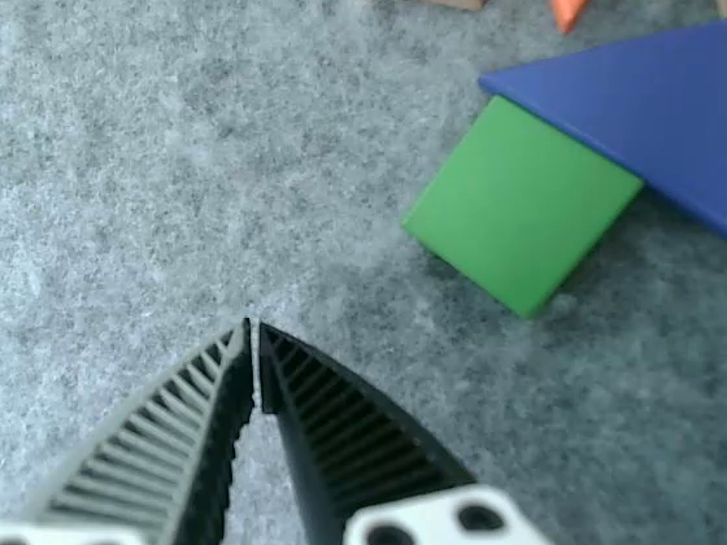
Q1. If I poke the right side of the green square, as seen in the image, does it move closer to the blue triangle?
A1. no

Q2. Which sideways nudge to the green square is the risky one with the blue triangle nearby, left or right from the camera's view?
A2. right

